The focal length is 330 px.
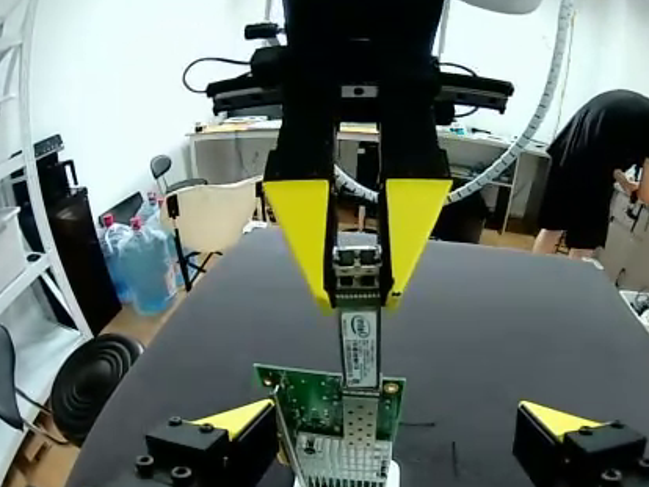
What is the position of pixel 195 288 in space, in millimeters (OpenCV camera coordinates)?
(-191, 60, 453)

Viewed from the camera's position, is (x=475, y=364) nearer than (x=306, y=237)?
No

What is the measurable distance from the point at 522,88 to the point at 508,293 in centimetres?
272.0

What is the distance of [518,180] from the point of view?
2.40 metres

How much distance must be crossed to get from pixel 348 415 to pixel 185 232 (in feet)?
4.44

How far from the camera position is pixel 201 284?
0.46 meters

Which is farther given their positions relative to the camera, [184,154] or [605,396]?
[184,154]

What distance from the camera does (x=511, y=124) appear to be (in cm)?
241.0

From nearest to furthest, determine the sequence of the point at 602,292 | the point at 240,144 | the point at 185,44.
1. the point at 602,292
2. the point at 185,44
3. the point at 240,144

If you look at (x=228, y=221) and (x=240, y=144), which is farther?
(x=240, y=144)

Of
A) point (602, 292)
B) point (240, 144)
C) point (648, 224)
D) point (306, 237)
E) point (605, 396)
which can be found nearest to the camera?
point (306, 237)

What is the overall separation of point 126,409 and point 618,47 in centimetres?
368.7

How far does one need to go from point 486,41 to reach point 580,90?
95.3cm

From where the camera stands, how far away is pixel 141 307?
5.314 ft

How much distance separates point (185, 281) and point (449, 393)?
4.701 ft

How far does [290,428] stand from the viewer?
147 mm

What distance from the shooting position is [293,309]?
1.326 feet

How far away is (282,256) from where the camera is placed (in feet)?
1.73

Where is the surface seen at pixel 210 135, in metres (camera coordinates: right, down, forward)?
(-0.944, -0.878, 2.470)

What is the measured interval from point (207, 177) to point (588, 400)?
3.11 m

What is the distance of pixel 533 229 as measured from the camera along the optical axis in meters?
2.50

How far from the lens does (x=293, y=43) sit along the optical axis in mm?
127

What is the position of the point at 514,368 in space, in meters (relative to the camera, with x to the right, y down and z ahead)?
(0.200, 0.133, 0.291)
